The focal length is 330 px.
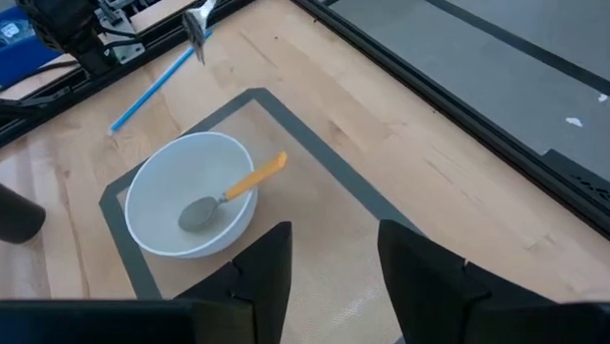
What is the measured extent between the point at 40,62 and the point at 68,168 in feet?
5.748

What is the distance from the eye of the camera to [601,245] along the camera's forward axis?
1.012 feet

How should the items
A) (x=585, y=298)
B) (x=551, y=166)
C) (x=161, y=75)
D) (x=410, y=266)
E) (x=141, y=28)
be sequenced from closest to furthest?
1. (x=410, y=266)
2. (x=585, y=298)
3. (x=551, y=166)
4. (x=161, y=75)
5. (x=141, y=28)

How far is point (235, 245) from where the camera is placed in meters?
0.383

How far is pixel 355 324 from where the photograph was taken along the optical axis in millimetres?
315

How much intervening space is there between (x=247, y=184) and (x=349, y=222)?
0.128 m

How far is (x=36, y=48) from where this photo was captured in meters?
1.702

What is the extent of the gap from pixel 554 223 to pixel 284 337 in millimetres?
295

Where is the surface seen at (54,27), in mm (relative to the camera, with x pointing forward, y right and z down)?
(487, -378, -217)

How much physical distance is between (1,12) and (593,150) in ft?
9.972

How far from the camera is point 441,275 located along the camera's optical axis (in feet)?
0.219

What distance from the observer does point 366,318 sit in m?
0.316

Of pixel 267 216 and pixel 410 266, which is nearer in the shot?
pixel 410 266

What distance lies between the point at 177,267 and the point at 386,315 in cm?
24.3

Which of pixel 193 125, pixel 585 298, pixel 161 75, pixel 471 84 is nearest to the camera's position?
pixel 585 298

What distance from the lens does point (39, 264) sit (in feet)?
1.390

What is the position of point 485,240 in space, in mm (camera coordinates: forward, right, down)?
(332, 185, 70)

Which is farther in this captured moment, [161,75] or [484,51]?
[484,51]

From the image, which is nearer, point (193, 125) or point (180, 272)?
point (180, 272)

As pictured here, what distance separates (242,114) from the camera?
0.490 meters

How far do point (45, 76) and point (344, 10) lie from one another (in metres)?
1.709

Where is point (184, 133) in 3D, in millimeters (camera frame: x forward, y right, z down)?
(494, -183, -58)

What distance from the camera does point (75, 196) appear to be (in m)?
0.473
